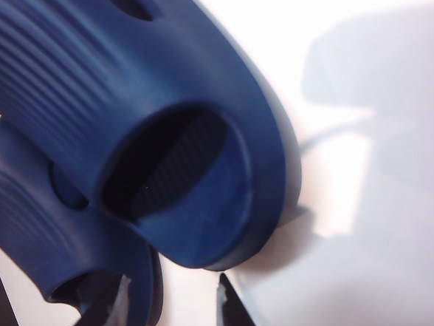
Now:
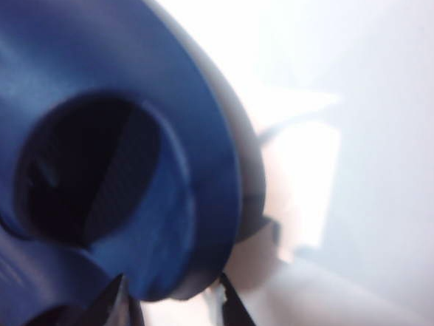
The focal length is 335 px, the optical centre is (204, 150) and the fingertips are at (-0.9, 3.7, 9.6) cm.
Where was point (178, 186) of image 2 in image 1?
[238, 180]
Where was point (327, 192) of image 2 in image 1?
[357, 192]
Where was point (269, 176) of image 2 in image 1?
[307, 175]
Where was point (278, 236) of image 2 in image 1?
[312, 224]
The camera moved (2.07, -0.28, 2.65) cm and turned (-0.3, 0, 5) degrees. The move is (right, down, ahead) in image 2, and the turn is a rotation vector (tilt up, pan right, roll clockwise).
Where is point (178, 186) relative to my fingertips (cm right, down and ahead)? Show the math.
Match in image 1: (238, 180)
Lens distortion: small
Without the rotation = (238, 180) rotated by (0.3, 0, -5) degrees = (240, 175)
Disparity in x = 240 - 178 = 62 px
Pixels from centre = 240 - 204 = 36 px
Depth = (focal length × move right - pixels from centre × move ahead) / disparity = (335 × 2.07 - 36 × 2.65) / 62 = (693.45 - 95.4) / 62 = 598.05 / 62 = 9.6 cm
Right of the camera = (x - centre x) × depth / focal length = (178 - 204) × 9.6 / 335 = -0.7 cm
Down from the camera = (y - centre y) × depth / focal length = (186 - 150) × 9.6 / 335 = 1.0 cm
Offset = (right, down, depth) - fingertips = (-0.7, 1.0, 9.6) - (-0.9, 3.7, 9.6) = (0.2, -2.7, 0.0) cm
If I closed now, would that point be between the fingertips? no
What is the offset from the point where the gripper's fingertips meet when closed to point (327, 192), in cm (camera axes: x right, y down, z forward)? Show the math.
Match in image 1: (357, 192)
Lens distortion: small
Without the rotation = (357, 192) rotated by (0.3, 0, -5) degrees = (360, 177)
Disparity in x = 360 - 327 = 33 px
Pixels from centre = 360 - 204 = 156 px
Depth = (focal length × move right - pixels from centre × move ahead) / disparity = (335 × 2.07 - 156 × 2.65) / 33 = (693.45 - 413.4) / 33 = 280.05 / 33 = 8.5 cm
Right of the camera = (x - centre x) × depth / focal length = (327 - 204) × 8.5 / 335 = 3.1 cm
Down from the camera = (y - centre y) × depth / focal length = (192 - 150) × 8.5 / 335 = 1.1 cm
Offset = (right, down, depth) - fingertips = (3.1, 1.1, 8.5) - (-0.9, 3.7, 9.6) = (4.0, -2.6, -1.1) cm
If I closed now, would that point be between the fingertips? no
